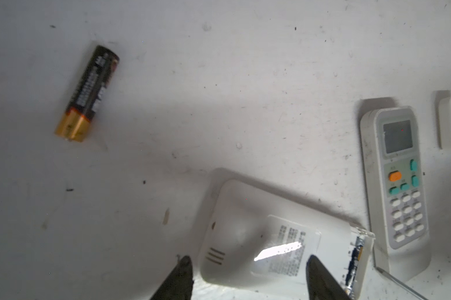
<question>The battery seen at column 73, row 126 is fixed in place. Closer to the camera or farther from it: which way does the white remote seen at column 387, row 126 have to go to reach it?
(a) farther
(b) closer</question>
<answer>b</answer>
<question>How should the gripper move laterally to line up with the battery seen at column 73, row 126: to the right or to the left?
(a) left
(b) right</question>
<answer>a</answer>
<question>which side of the image does the white remote seen at column 387, row 126 need to move toward to line up with the gripper?
(a) right
(b) left</question>
<answer>b</answer>
